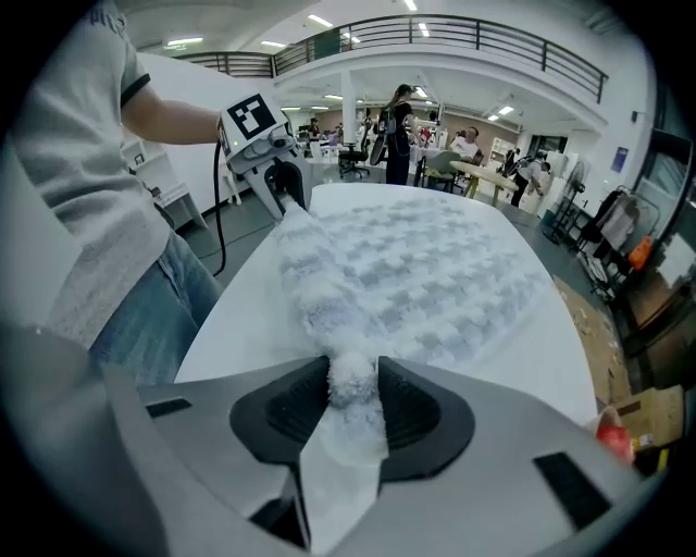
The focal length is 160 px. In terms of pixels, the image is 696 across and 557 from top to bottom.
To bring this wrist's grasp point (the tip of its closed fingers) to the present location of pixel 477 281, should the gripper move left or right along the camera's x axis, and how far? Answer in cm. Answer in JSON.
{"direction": "right", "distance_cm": 18.6}

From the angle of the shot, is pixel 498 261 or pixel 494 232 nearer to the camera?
pixel 498 261

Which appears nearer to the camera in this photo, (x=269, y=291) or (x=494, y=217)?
(x=269, y=291)

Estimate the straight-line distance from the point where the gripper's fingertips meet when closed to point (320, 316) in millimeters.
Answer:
31

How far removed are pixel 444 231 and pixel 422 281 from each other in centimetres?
14.4

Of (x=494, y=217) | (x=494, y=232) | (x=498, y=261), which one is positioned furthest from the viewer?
(x=494, y=217)

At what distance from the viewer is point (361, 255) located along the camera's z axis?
23.5 cm

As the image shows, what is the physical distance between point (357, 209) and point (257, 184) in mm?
199

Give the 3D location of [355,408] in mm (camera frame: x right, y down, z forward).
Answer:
(3, 90, 94)

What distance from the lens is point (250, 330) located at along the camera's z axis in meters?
0.173

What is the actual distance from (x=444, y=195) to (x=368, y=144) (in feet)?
13.164

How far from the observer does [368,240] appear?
257 mm

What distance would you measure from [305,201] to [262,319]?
192 millimetres

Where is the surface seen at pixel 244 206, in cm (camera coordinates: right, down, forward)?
(-189.2, -123.3, 249.5)

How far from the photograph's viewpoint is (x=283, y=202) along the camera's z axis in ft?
0.833

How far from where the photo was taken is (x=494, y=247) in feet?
0.822

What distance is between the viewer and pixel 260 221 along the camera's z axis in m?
2.040

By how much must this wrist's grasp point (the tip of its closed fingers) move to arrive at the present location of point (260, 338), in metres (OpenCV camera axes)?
(-0.095, 0.019, 0.059)

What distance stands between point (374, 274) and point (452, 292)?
0.103 metres

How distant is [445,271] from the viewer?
0.690 feet

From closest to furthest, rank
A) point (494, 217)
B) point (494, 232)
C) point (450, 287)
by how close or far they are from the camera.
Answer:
1. point (450, 287)
2. point (494, 232)
3. point (494, 217)

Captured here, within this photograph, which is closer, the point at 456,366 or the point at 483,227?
the point at 456,366

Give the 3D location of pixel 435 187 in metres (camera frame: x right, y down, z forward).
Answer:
(1.441, -1.495, 2.422)

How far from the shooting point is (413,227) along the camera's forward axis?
28.1 centimetres

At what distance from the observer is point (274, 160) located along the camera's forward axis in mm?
209

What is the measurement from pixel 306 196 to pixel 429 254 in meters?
0.217

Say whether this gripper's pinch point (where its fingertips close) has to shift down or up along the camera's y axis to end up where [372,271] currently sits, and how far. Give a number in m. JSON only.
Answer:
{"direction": "up", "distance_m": 0.058}
